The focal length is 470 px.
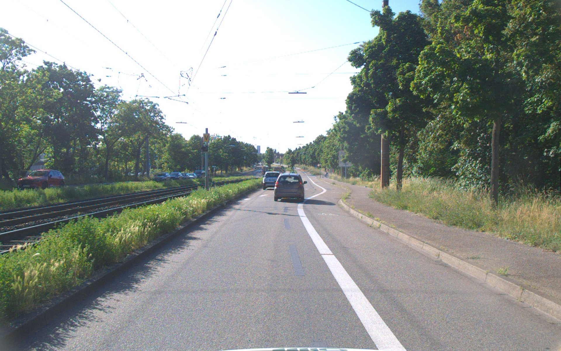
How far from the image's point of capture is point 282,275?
7.13m

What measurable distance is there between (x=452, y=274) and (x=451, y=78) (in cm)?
785

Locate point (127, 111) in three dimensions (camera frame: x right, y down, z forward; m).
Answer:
(-21.25, -7.93, 63.69)

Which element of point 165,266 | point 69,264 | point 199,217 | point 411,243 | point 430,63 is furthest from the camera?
point 199,217

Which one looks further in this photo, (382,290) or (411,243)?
(411,243)

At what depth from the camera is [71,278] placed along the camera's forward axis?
5640mm

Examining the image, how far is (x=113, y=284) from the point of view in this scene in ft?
20.9

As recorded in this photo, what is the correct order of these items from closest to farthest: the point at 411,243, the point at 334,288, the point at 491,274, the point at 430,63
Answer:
the point at 334,288 < the point at 491,274 < the point at 411,243 < the point at 430,63

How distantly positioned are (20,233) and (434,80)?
463 inches

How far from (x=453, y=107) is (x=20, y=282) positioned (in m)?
11.6

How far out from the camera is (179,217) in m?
11.9

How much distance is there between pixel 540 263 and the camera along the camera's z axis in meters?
7.57

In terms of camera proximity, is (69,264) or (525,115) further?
(525,115)

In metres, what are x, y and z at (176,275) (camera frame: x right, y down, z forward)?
(-1.64, 1.49, 7.15)

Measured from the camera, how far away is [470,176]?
28.5 meters

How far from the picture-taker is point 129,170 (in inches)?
2923

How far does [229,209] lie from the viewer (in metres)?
20.2

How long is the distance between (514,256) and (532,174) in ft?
43.0

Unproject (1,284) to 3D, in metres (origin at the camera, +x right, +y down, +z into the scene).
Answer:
(-2.76, 1.03, 4.59)

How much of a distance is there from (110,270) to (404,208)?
14.1 meters

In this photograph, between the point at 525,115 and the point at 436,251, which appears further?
the point at 525,115

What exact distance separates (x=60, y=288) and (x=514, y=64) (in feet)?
37.4

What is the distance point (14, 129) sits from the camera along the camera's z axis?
4035 cm
